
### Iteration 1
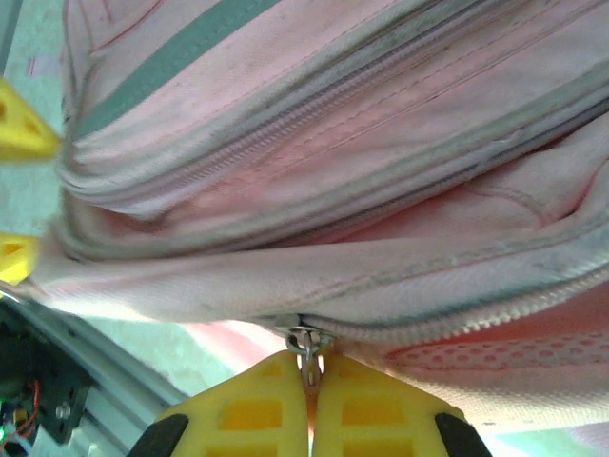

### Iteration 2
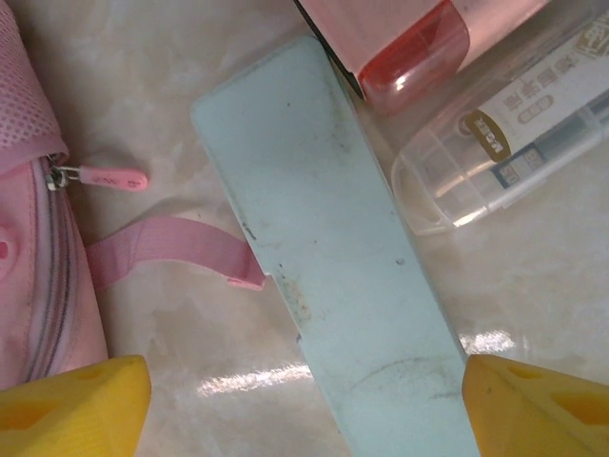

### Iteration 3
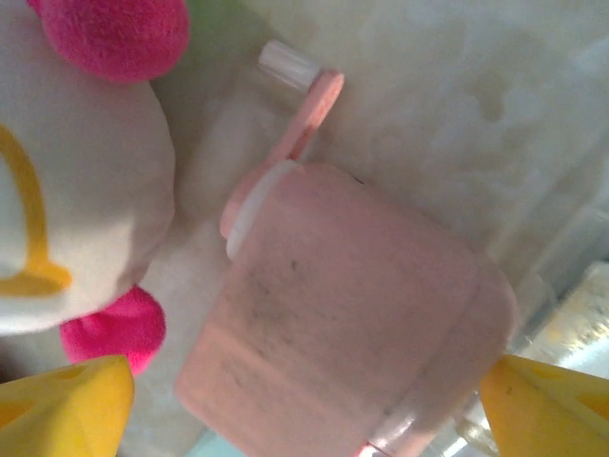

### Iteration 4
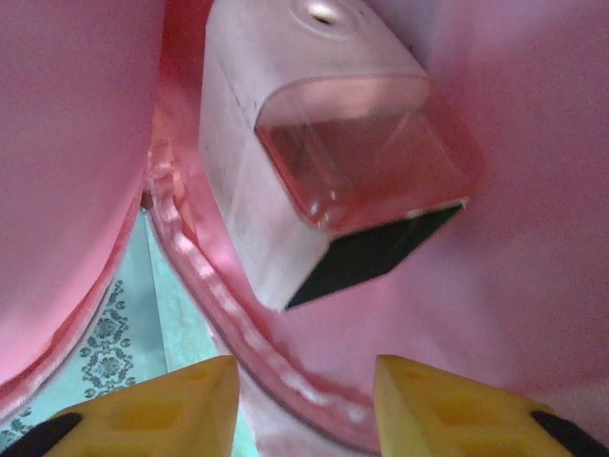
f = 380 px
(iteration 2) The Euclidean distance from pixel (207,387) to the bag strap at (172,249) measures 81 mm.

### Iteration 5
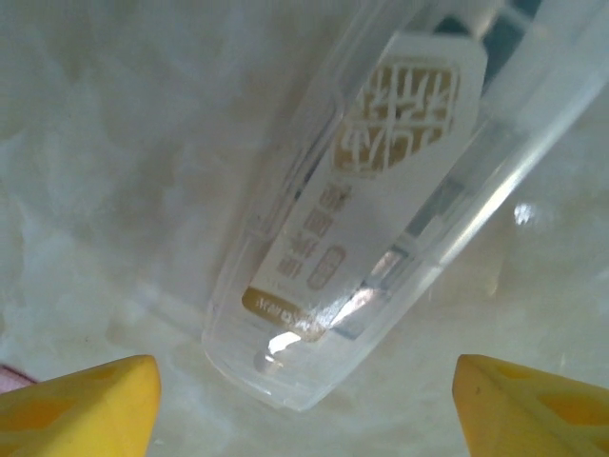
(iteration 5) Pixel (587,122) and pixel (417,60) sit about 44 mm from each other.
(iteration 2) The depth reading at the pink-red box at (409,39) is 109 mm.
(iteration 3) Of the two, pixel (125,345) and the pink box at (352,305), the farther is pixel (125,345).
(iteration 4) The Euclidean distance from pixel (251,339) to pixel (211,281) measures 39 mm.
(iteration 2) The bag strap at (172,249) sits 201 mm from the camera.
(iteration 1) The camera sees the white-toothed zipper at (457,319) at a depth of 77 mm.
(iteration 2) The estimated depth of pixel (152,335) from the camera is 215 mm.
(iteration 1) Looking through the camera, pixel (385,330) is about 82 mm away.
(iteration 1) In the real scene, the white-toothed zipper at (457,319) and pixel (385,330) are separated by 15 mm, point to point.
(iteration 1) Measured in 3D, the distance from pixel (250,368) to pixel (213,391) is 11 mm.
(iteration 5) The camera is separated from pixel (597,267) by 94 mm.
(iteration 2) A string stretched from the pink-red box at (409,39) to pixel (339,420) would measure 154 mm.
